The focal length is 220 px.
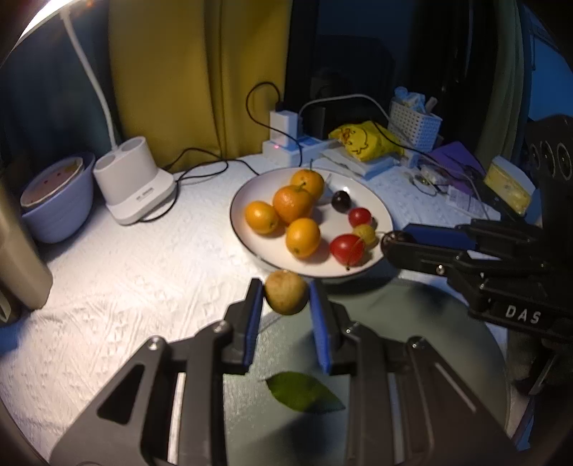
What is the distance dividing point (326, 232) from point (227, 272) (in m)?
0.11

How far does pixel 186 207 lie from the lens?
0.870 ft

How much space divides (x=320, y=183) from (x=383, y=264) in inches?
4.66

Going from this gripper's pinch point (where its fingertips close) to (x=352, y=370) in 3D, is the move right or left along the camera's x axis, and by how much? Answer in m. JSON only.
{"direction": "right", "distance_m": 0.025}

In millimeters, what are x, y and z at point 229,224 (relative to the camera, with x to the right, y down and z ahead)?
(-65, -9, 249)

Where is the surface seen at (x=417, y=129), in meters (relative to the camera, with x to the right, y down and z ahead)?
(0.281, -0.216, 0.363)

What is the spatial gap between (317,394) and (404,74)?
0.87 m

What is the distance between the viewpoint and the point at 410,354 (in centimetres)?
6.0

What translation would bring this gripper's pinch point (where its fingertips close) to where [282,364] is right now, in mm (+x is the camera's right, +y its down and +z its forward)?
(-1, 63, 10)

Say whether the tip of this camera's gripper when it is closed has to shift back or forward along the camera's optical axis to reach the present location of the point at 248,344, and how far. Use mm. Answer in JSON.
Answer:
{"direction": "back", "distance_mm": 57}

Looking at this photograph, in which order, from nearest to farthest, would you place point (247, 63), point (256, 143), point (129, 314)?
point (129, 314), point (247, 63), point (256, 143)

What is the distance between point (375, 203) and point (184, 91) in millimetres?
300

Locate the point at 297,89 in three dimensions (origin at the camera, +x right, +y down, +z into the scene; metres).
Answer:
(0.026, -0.288, 0.377)

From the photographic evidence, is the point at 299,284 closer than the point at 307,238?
Yes

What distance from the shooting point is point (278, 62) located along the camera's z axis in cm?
25.9

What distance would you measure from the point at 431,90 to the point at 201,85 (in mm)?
980

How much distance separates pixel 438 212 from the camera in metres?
0.29

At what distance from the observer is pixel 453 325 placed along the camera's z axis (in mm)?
157

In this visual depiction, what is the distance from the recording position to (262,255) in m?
0.20

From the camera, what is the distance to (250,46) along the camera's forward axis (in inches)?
9.02

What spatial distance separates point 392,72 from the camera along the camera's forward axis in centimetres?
49.4

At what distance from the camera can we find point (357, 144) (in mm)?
336

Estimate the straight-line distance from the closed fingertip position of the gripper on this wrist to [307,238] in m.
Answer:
0.07

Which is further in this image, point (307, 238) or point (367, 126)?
point (367, 126)

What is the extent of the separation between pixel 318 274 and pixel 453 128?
1.00m

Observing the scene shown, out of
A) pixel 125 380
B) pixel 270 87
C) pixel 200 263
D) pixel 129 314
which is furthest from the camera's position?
pixel 270 87

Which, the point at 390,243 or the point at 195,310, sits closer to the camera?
the point at 390,243
